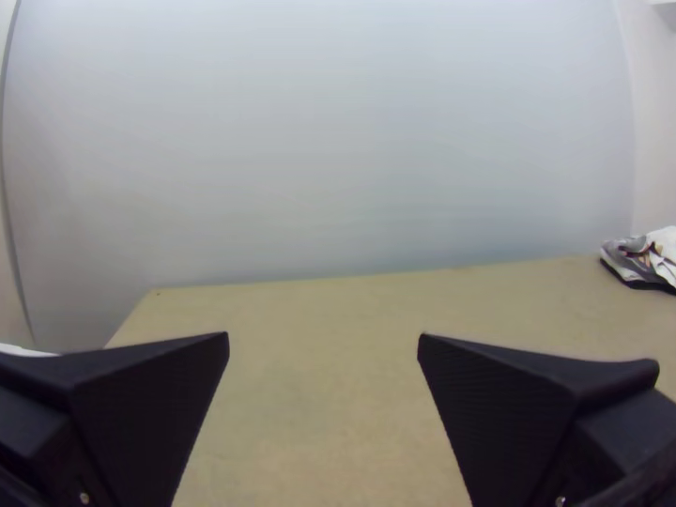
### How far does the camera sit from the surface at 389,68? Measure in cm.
52.2 cm

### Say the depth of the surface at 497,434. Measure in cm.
6.2 cm

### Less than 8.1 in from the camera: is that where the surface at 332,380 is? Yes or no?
No

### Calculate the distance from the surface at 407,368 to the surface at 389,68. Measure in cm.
50.6 cm

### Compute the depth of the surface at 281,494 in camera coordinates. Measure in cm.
16.1 cm

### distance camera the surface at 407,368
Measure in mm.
292 mm

